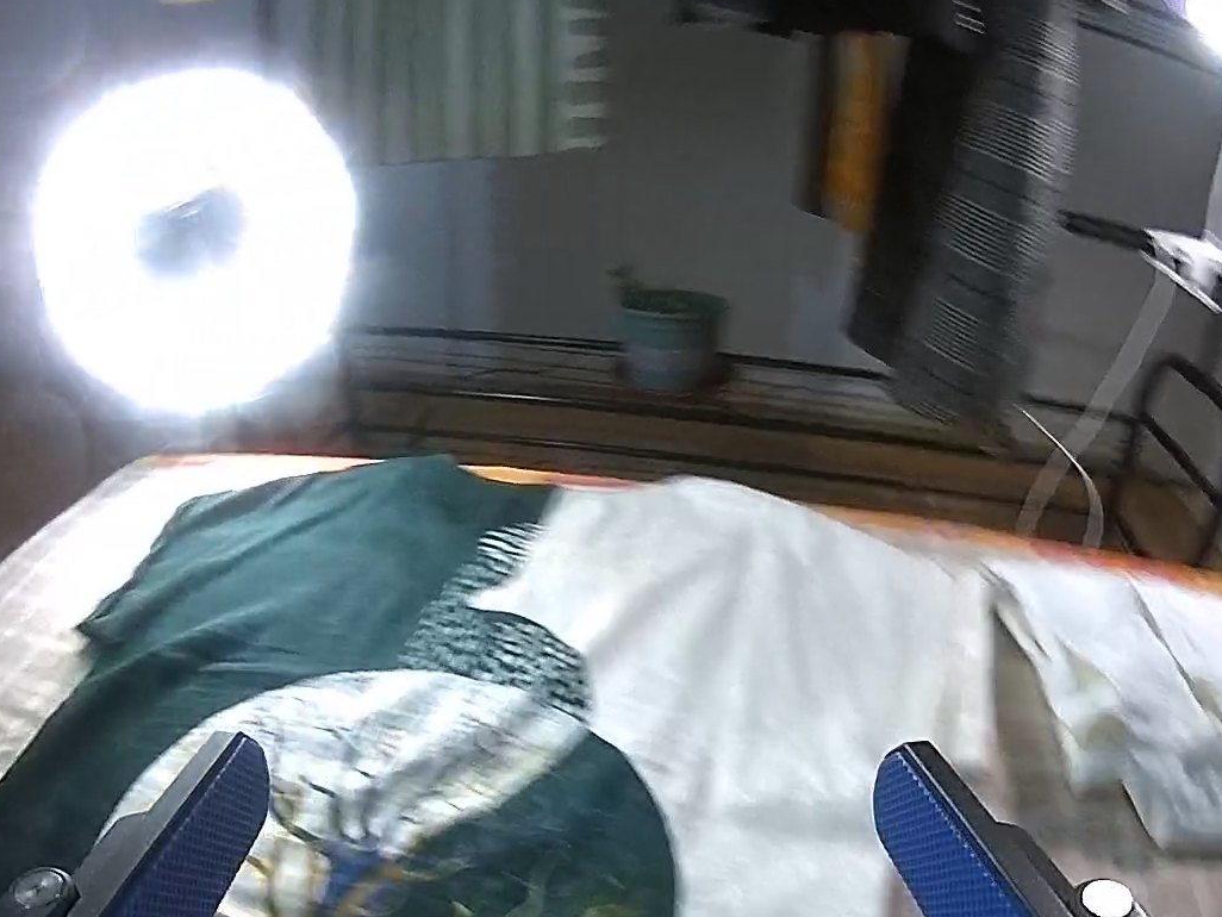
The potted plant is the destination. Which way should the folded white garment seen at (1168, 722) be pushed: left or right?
left
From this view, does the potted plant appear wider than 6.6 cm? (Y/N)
Y.
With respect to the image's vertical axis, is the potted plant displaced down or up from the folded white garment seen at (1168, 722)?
up
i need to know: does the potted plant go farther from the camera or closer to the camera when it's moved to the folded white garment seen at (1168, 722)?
closer
